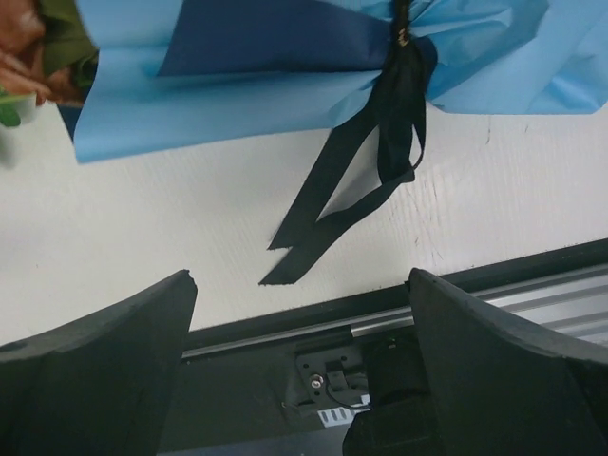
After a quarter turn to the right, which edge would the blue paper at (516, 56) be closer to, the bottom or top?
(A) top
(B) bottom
B
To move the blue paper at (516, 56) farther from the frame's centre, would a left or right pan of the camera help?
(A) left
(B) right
A
